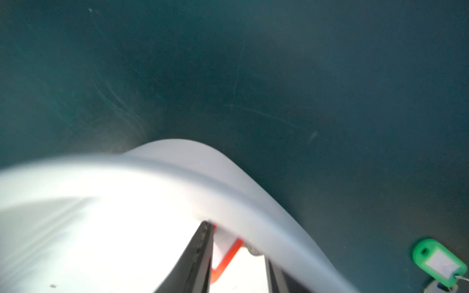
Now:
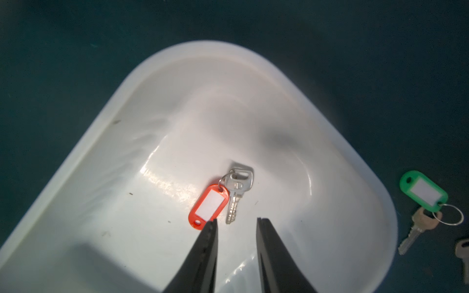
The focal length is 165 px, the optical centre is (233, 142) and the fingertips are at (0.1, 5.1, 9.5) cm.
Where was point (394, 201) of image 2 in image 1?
[405, 274]
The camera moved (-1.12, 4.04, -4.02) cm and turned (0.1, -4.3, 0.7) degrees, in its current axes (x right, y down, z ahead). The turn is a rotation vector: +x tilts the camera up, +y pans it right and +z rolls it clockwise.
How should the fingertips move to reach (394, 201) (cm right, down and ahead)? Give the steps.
In image 1: (405, 274)
Lens distortion: small
Without the rotation = (405, 274) rotated by (-0.1, 4.3, -0.7) degrees = (435, 284)
Shift in y = 284 - 201 = 83 px
Pixels from centre = 284 - 142 = 142 px
Depth = (focal length · move down - pixels from centre · move ahead) / shift = (165 · 4.04 - 142 · (-4.02)) / 83 = (666.6 - (-570.84)) / 83 = 1237.44 / 83 = 14.9 cm
Right of the camera ≈ 14.6 cm
Down from the camera ≈ 5.0 cm
From the fingertips = (right, down, depth) - fingertips = (14.6, 5.0, 14.9) - (0.1, 5.1, 9.5) = (14.5, -0.1, 5.4) cm
Between the fingers? no
